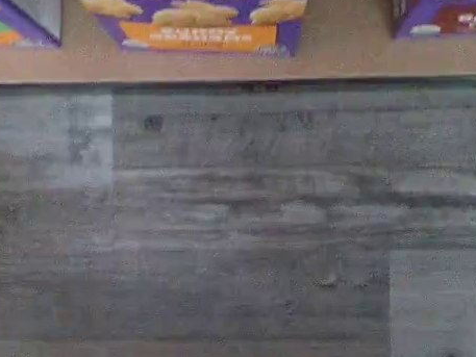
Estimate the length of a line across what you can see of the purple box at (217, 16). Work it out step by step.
Actual size ≈ 13.2 cm
Endpoints: (97, 16), (303, 16)
Size in the image = 303 - 97 = 206 px
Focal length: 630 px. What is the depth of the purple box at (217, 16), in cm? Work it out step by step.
Depth = focal length * actual size / size in the image = 630 * 13.2 / 206 = 40.4 cm
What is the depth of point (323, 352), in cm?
56.4
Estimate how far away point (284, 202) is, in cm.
56.4
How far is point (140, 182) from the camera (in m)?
0.57
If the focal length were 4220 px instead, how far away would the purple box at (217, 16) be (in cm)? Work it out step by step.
Depth = focal length * actual size / size in the image = 4220 * 13.2 / 206 = 270.4 cm
